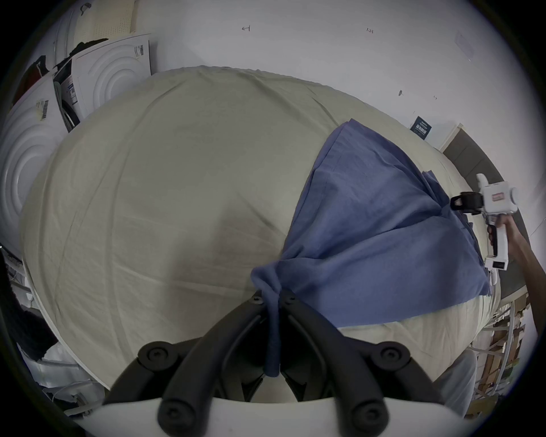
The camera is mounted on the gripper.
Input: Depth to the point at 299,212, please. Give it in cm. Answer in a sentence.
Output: From the look of it, the point at 299,212 is 16.1 cm from the camera.
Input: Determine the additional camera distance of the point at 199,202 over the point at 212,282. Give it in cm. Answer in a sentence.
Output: With the point at 212,282 set to zero depth, the point at 199,202 sits at 3.2 cm.
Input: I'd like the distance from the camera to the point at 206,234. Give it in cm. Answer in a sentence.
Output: From the viewpoint of this photo, the point at 206,234 is 13.2 cm away.
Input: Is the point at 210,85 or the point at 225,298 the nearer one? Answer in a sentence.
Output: When the point at 210,85 and the point at 225,298 are compared by distance to the camera, the closer is the point at 225,298.
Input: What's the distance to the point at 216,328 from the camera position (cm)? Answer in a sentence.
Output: The depth at the point at 216,328 is 6.1 cm.
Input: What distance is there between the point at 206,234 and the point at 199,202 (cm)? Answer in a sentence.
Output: The straight-line distance between the point at 206,234 and the point at 199,202 is 3.5 cm.
